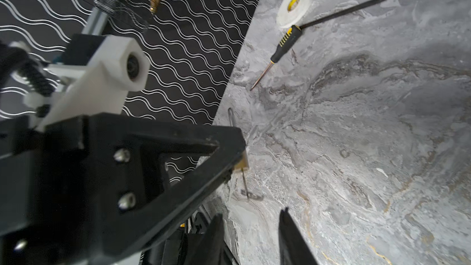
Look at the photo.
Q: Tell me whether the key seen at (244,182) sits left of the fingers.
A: Yes
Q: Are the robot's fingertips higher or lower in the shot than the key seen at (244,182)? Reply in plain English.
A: In the shot, the robot's fingertips appear lower than the key seen at (244,182).
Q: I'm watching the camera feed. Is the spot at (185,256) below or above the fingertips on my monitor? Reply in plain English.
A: The spot at (185,256) appears below the fingertips in the photo.
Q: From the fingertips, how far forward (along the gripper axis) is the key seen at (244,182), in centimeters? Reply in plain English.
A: Counting only the direction the gripper points, the key seen at (244,182) is ahead of the jaw tips by 25.3cm.
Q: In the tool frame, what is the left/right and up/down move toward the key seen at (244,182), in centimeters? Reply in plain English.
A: The sideways and vertical offset from the gripper's axis to the key seen at (244,182) is 1.1cm left and 22.8cm down.
